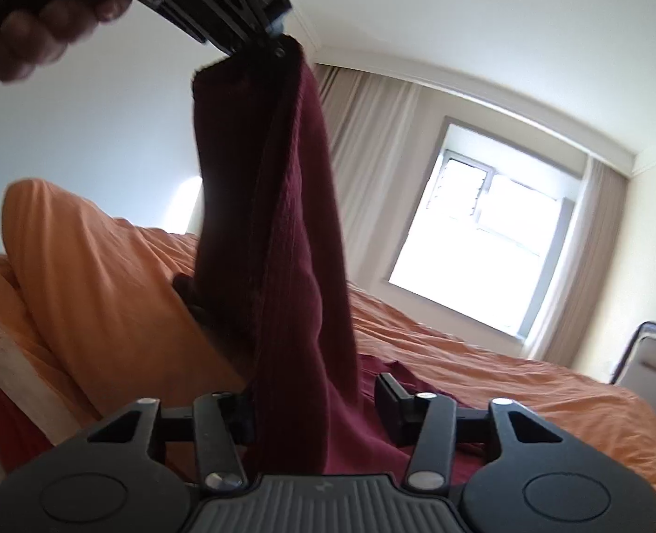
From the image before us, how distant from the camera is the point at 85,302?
1.078 feet

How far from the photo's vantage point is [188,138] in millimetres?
2089

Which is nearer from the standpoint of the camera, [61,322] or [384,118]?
[61,322]

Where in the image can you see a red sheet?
(10, 421)

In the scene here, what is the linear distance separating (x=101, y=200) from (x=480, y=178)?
3.564m

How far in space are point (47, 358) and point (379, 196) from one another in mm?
2940

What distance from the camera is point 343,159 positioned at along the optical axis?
3.133m

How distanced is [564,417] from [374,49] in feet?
10.901

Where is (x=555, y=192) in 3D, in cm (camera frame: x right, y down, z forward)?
(245.3, -85.5, 311.8)

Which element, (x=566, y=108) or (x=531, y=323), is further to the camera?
(x=531, y=323)

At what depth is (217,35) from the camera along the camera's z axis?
0.508ft

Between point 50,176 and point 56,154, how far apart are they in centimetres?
11.1

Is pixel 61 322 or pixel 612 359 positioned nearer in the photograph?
pixel 61 322

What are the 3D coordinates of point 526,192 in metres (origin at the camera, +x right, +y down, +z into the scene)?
(2.196, -0.872, 3.337)

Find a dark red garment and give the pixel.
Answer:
(275,235)

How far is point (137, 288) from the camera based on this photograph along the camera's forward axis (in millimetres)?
378

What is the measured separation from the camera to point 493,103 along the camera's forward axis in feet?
8.483

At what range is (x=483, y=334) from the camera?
9.338 feet

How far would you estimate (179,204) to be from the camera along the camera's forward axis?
227.5 centimetres
